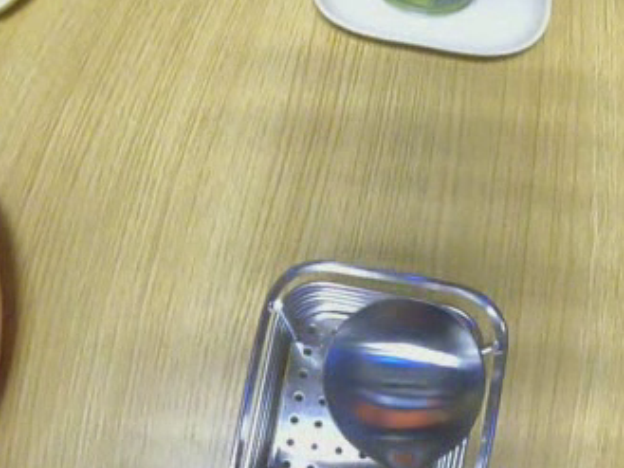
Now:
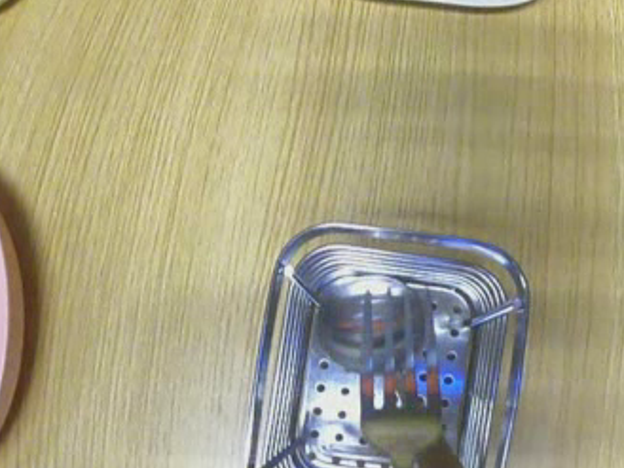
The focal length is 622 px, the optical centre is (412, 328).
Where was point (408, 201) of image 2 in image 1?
[390, 242]
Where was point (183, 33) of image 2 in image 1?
[180, 59]
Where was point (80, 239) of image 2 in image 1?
[63, 258]
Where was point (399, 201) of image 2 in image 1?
[381, 242]
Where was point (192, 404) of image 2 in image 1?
[165, 429]
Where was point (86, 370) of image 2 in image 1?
[60, 389]
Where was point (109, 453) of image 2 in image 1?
out of view
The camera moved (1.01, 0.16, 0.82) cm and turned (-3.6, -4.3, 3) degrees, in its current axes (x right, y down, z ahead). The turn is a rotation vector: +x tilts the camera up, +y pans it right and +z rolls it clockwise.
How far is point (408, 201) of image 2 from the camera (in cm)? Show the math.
Same point in image 1: (390, 242)
Lens distortion: too large to triangulate
Estimated depth ≈ 28.4 cm
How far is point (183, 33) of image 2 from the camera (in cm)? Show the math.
Same point in image 1: (180, 59)
Lens distortion: too large to triangulate
Estimated depth ≈ 29.3 cm
